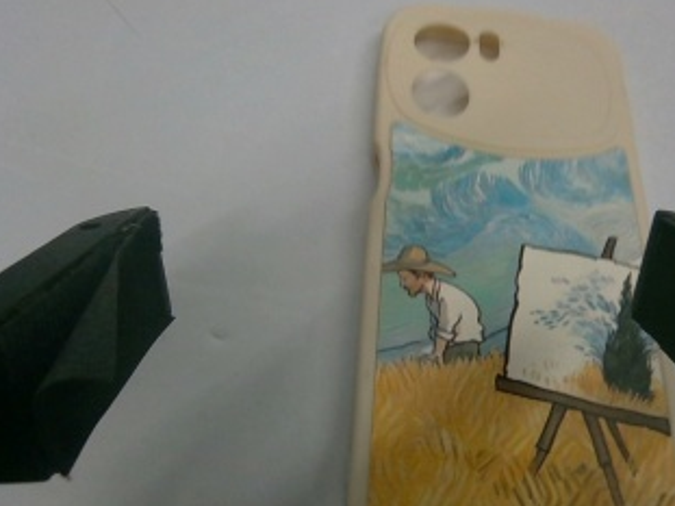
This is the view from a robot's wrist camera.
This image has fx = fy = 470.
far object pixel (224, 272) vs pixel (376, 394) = pixel (224, 272)
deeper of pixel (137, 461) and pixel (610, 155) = pixel (610, 155)
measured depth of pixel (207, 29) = 17.2 centimetres
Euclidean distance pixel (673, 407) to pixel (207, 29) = 18.6 centimetres
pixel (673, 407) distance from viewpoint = 10.8 centimetres
